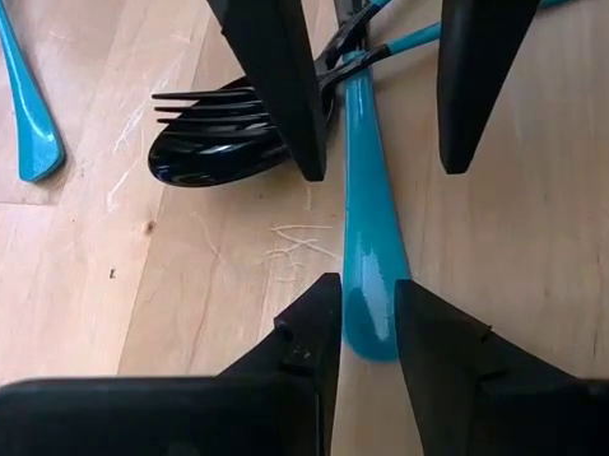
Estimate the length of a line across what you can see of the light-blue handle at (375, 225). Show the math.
True size ≈ 7.1 cm
Opposite edges: (373, 361), (377, 121)
Size in the image = √((377 - 373)² + (361 - 121)²) = 240 px
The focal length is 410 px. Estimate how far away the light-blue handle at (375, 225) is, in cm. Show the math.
Distance = focal length × true size / size in the image = 410 × 7.1 / 240 = 12.1 cm
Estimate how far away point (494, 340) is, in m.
0.07
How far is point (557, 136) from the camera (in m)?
0.12
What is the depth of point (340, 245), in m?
0.12
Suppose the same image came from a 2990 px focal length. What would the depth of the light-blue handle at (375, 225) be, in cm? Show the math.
Distance = focal length × true size / size in the image = 2990 × 7.1 / 240 = 88.5 cm
